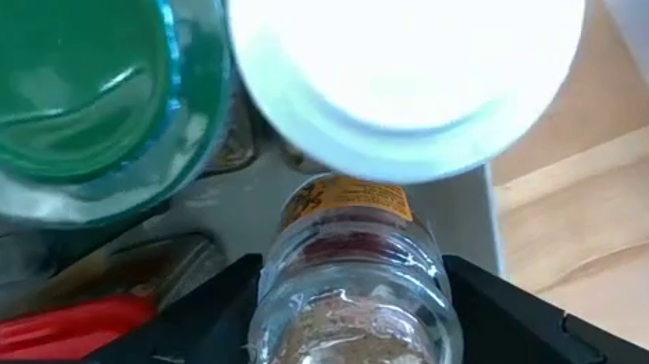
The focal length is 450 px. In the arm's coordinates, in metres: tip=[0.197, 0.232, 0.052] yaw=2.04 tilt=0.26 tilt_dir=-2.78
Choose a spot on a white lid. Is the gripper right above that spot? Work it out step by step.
White lid: at (406, 39)
Going straight down, the gripper lands at: (348, 274)
Error right in the picture ≈ 0.002 m
Error up in the picture ≈ 0.043 m
Picture right, in the arm's axes = (cos(yaw), sin(yaw)) = (cos(2.04), sin(2.04)) = (-0.452, 0.892)
Picture up, in the arm's axes = (-sin(yaw), cos(yaw)) = (-0.892, -0.452)
Move = error right × picture right + error up × picture up = 0.002 × (-0.452, 0.892) + 0.043 × (-0.892, -0.452) = (-0.039, -0.018) m
Goal = tip + move = (0.197, 0.232) + (-0.039, -0.018) = (0.158, 0.214) m
Distance to move = √((-0.039)² + (-0.018)²) = 0.043 m
Lined up (within 0.02 m)? 0.043 ≥ 0.02, so no
